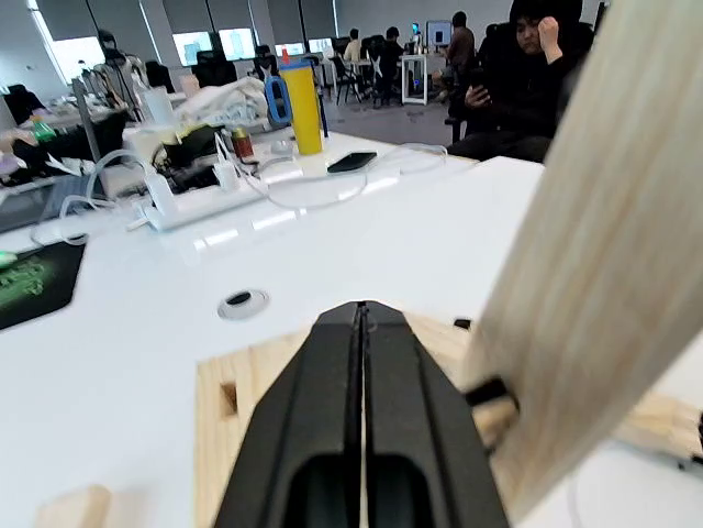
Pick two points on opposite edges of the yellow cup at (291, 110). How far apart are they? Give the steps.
True size: about 12.2 cm
Edge pixels: (271, 114), (318, 105)
Size in the image = sqrt((318 - 271)^2 + (114 - 105)^2) = 48 px
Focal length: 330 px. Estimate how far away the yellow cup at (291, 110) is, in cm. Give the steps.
Distance from the camera = focal length * true size / size in the image = 330 * 12.2 / 48 = 83.9 cm
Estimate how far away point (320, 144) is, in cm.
94.3
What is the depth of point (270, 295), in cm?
39.3
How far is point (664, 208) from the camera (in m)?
0.061
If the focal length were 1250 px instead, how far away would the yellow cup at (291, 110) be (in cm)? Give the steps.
Distance from the camera = focal length * true size / size in the image = 1250 * 12.2 / 48 = 317.7 cm
